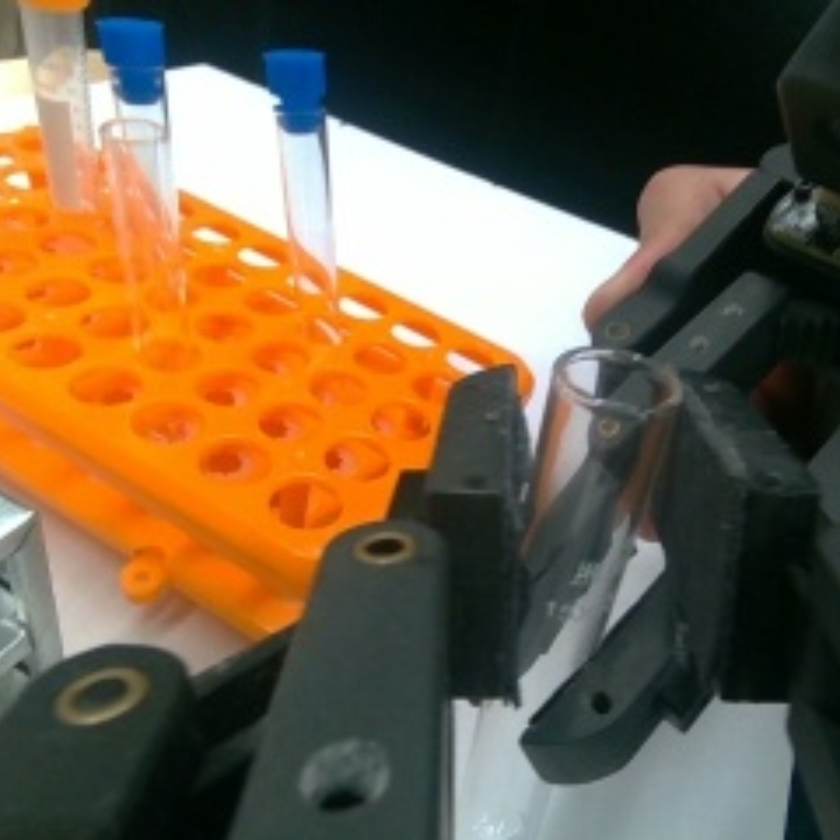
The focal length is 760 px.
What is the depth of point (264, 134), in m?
0.485
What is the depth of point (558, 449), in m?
0.084
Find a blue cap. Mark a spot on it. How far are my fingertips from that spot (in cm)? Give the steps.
Where the fingertips would meet: at (577, 433), depth ≈ 11.2 cm
Blue cap: at (131, 36), depth ≈ 20.3 cm
Forward = object depth - fingertip depth = 20.3 - 11.2 = 9.1 cm
Right of the fingertips ≈ -11.2 cm
Down from the fingertips ≈ -10.5 cm
Straight-line distance = sqrt(forward^2 + right^2 + down^2) = sqrt(9.1^2 + (-11.2)^2 + (-10.5)^2) = 17.8 cm
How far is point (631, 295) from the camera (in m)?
0.150
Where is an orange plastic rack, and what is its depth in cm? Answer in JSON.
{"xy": [215, 460], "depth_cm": 19.8}
